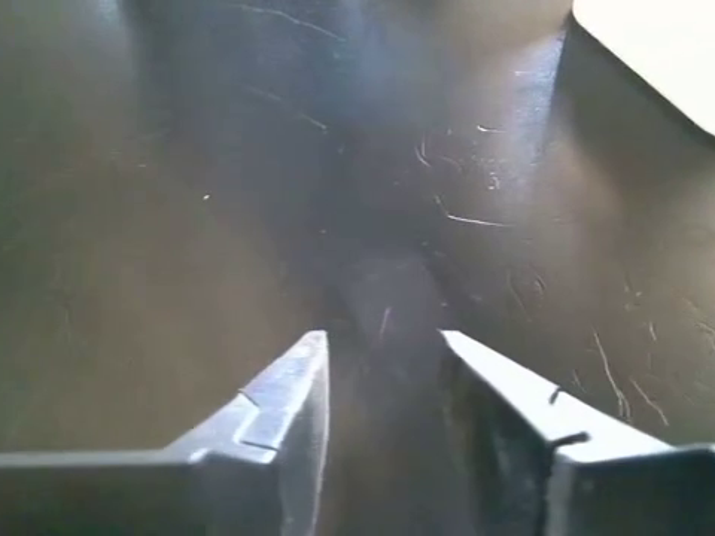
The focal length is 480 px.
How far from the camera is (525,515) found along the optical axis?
67 mm

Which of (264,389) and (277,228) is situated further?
(277,228)

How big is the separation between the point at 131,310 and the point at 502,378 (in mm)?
144

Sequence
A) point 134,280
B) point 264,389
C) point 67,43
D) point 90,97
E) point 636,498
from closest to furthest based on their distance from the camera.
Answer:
point 636,498 < point 264,389 < point 134,280 < point 90,97 < point 67,43

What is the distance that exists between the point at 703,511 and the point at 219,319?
155mm

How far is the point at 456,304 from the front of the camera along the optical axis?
0.174 metres

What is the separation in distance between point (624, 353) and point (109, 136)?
0.231m

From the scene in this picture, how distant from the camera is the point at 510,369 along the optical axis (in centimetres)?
8.4

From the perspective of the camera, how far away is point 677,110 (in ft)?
0.719

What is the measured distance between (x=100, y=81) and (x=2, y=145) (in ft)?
0.183

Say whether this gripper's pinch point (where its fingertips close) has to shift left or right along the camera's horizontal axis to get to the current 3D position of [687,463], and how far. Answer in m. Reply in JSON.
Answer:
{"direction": "right", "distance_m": 0.020}

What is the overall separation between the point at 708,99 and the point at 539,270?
0.354ft

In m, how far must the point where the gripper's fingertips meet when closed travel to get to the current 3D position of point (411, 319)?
0.063

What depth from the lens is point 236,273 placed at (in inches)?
7.17

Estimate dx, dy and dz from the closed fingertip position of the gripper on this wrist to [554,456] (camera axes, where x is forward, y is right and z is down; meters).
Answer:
(-0.050, 0.016, 0.004)

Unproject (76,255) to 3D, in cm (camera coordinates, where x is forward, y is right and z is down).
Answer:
(18.8, -11.2, -0.5)

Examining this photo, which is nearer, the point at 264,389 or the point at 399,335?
the point at 264,389

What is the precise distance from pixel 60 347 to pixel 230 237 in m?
0.072

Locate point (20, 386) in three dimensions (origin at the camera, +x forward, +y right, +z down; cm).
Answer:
(16.2, -11.7, 4.1)

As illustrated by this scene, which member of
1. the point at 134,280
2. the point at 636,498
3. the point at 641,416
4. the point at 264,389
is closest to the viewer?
the point at 636,498

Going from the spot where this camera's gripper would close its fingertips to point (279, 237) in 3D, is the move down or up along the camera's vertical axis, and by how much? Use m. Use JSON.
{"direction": "up", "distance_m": 0.031}

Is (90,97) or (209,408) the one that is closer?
(209,408)

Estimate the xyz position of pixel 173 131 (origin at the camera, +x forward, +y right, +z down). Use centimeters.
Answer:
(22.0, -8.5, -6.3)

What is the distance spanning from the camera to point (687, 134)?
212mm

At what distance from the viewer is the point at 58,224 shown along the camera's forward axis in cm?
19.6

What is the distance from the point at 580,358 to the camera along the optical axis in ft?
0.535

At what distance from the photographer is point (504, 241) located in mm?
186
